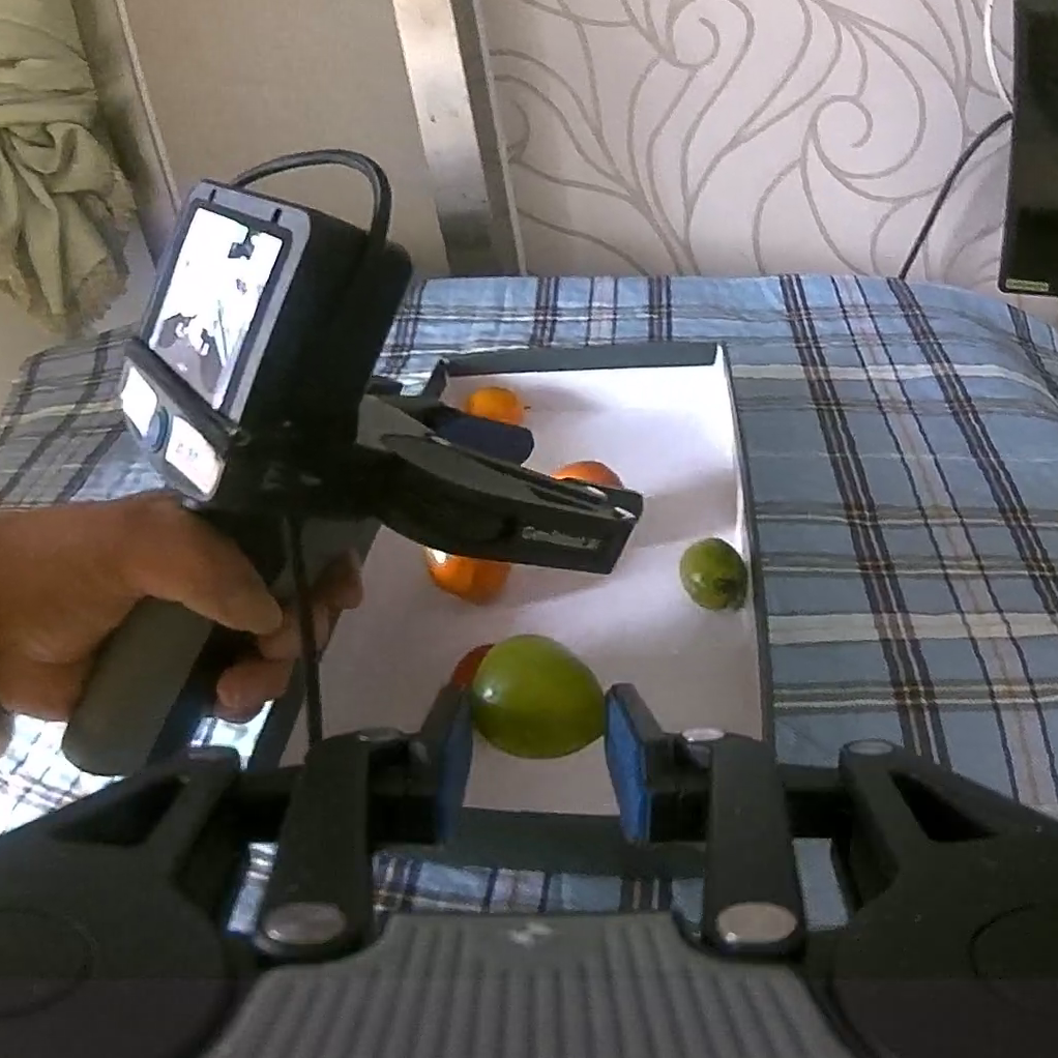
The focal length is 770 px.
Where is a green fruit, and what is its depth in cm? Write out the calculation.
Location: (534, 693)
Edges: (537, 636), (537, 758)
Apparent size = 758 - 636 = 122 px
Real size ≈ 2.4 cm
Distance from the camera = focal length × real size / apparent size = 770 × 2.4 / 122 = 15.1 cm
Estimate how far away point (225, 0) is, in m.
0.557
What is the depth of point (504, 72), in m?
0.623
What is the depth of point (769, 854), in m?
0.067
